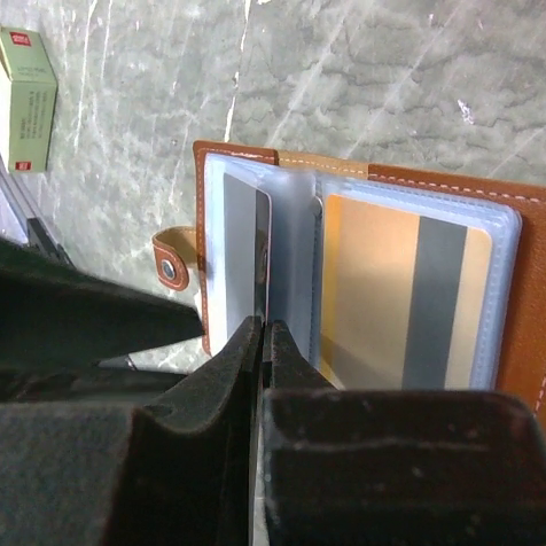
How far do I need to slide sideways to line up with the small pale-green box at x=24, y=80? Reply in plain English.
The left/right displacement of the small pale-green box relative to the tool tip is 191 mm left.
Does the TCP fall short of the small pale-green box after 100 mm along its heading? Write 1 for yes and 0 for no.
1
